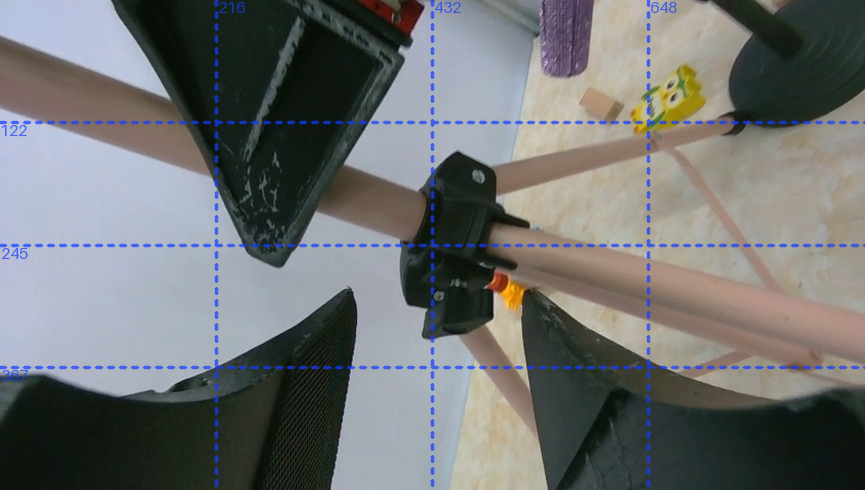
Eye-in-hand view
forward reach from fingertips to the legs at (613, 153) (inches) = 4.3
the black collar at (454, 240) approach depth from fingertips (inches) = 0.4
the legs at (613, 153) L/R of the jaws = right
